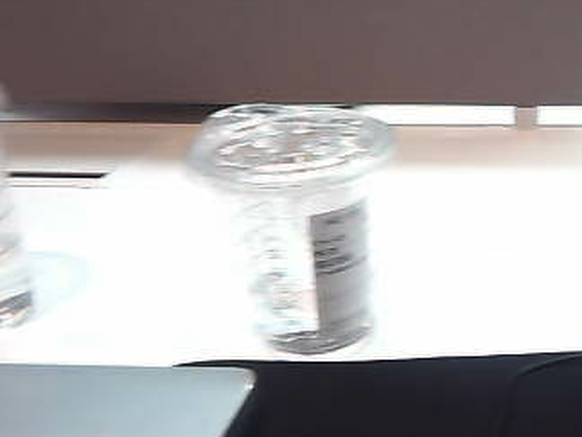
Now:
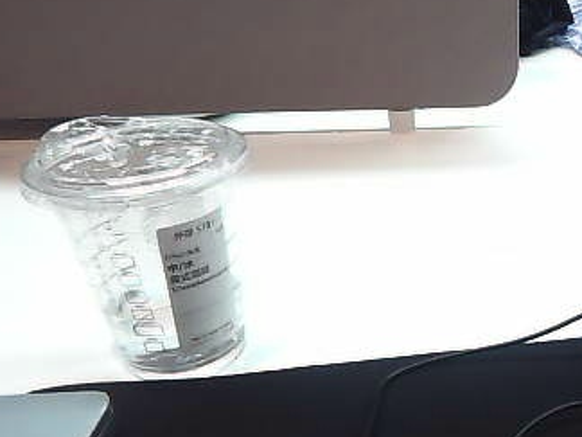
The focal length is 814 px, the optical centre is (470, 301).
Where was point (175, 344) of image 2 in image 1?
[314, 327]
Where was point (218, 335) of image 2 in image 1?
[353, 321]
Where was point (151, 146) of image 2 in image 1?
[306, 134]
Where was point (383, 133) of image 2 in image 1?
[508, 129]
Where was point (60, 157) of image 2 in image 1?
[219, 141]
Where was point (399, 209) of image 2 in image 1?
[524, 206]
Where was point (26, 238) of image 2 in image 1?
[169, 217]
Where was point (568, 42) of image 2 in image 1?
out of view
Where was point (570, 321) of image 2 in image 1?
out of view
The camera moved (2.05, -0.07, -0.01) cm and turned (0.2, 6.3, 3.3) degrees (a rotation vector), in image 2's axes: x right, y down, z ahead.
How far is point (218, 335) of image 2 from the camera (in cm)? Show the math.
In image 1: (353, 321)
Lens distortion: small
With the camera's turn undone = (353, 321) rotated by (-0.2, -6.3, -3.3) degrees = (261, 334)
Parallax in x = 261 - 218 = 43 px
Pixels from centre = 261 - 470 = -209 px
Depth = (focal length × move right - pixels from centre × move ahead) / parallax = (814 × 2.05 - (-209) × (-0.01)) / 43 = (1668.7 - 2.09) / 43 = 1666.61 / 43 = 38.8 cm
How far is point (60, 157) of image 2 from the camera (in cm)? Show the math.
In image 1: (219, 141)
Lens distortion: small
With the camera's turn undone = (219, 141) rotated by (-0.2, -6.3, -3.3) degrees = (108, 155)
Parallax in x = 108 - 60 = 48 px
Pixels from centre = 108 - 470 = -362 px
Depth = (focal length × move right - pixels from centre × move ahead) / parallax = (814 × 2.05 - (-362) × (-0.01)) / 48 = (1668.7 - 3.62) / 48 = 1665.08 / 48 = 34.7 cm
